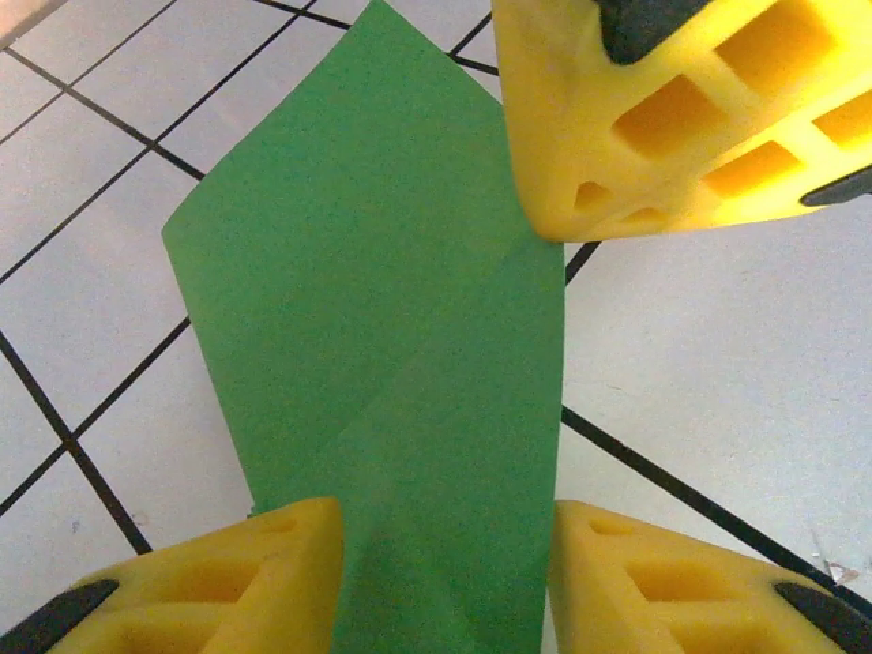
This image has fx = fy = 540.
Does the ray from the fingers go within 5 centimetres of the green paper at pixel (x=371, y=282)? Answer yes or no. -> Yes
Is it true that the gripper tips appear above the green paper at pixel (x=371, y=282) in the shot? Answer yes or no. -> No.
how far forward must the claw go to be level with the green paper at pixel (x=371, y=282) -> 0.053 metres or so.
